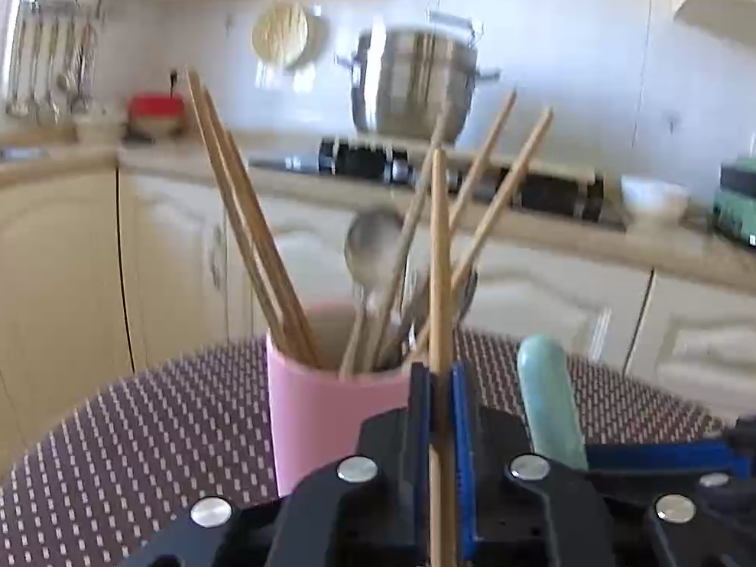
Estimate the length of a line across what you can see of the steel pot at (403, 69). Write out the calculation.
Real size ≈ 28.9 cm
Edge pixels: (351, 99), (476, 67)
Apparent size = √((476 − 351)² + (99 − 67)²) = 129 px
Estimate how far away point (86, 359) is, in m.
0.973
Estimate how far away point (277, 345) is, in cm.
22.4
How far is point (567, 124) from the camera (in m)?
1.225
